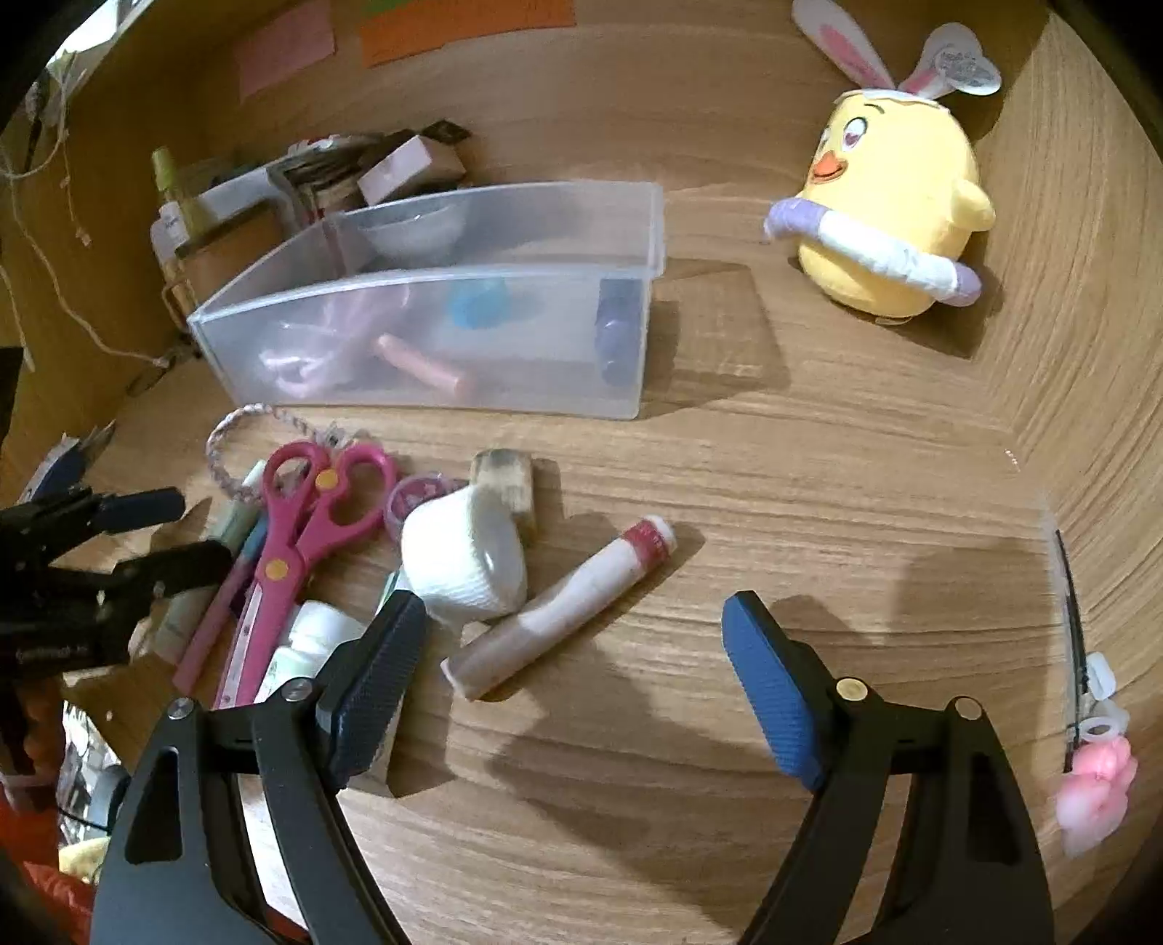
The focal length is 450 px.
[request] Determine the distance from the white bandage roll located at (x=462, y=556) to the white tube located at (x=527, y=634). Answer in cm. Format: JSON
[reply] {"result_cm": 3.0}
[request] Grasp planning: width of the white tube located at (x=527, y=634)? Answer in cm. Format: JSON
[reply] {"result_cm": 1.5}
[request] what depth is the white tube located at (x=527, y=634) at
Answer in cm. Format: JSON
[reply] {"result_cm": 12.3}
[request] Tell me how far into the scene the white bandage roll located at (x=462, y=556) sits, measured from the camera. Answer in cm. Format: JSON
[reply] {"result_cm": 11.5}
